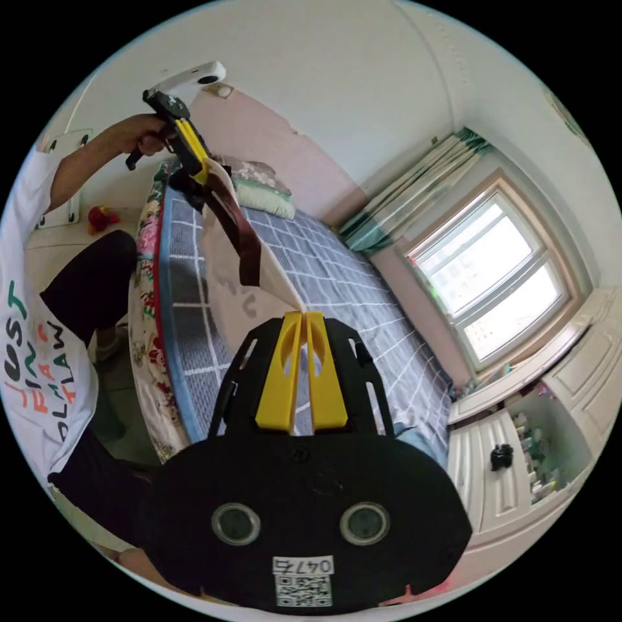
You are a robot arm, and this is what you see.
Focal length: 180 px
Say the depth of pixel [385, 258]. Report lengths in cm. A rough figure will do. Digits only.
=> 176
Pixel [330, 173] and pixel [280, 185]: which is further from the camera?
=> pixel [330, 173]
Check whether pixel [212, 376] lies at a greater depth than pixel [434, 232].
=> Nope.
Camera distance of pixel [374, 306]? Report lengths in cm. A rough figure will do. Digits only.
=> 128
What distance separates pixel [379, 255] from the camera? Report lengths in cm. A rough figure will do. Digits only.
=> 180
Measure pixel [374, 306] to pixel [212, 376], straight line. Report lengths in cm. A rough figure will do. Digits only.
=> 116
